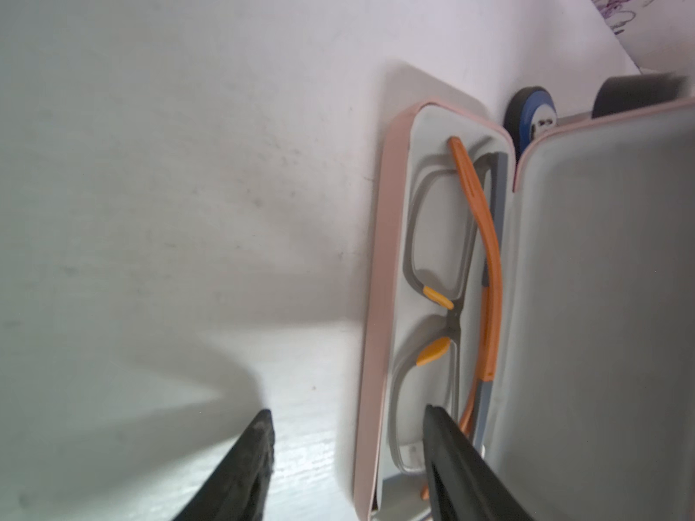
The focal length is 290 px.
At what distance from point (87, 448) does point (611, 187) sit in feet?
0.611

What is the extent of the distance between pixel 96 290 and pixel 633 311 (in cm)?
16.8

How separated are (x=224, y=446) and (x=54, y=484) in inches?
1.58

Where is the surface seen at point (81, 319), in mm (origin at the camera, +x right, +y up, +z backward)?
(-67, -14, -75)

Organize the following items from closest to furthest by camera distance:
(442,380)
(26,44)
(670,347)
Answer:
(26,44)
(670,347)
(442,380)

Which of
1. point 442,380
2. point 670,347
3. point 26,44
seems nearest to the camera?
point 26,44

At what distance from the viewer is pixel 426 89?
120 millimetres

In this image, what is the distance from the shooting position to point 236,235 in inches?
3.57

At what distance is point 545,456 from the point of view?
123mm

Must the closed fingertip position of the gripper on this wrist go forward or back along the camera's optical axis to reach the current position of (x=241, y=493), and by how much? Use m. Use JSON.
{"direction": "back", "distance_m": 0.026}

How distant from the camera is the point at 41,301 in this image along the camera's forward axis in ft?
0.233

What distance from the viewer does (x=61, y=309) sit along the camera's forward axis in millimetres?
73

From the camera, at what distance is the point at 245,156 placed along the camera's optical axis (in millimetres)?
89

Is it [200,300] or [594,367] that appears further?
[594,367]

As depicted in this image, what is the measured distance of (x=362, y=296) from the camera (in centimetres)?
11.8

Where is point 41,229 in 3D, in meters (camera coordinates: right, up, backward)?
(-0.071, 0.007, -0.070)

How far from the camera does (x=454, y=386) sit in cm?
14.8

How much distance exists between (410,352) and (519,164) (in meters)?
0.096

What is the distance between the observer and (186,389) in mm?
89

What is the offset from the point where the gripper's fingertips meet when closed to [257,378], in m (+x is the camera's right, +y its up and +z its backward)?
(-0.033, 0.012, -0.004)

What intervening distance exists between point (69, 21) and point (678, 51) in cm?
41.8

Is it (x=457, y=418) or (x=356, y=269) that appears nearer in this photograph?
(x=356, y=269)

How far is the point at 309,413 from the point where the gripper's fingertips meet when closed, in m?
0.024

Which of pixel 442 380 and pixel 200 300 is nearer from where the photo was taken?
pixel 200 300

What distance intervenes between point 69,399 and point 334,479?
95mm

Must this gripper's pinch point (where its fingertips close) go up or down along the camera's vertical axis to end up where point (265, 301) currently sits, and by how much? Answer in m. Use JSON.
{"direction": "up", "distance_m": 0.037}

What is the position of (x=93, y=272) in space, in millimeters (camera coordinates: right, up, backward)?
(-64, -3, -75)
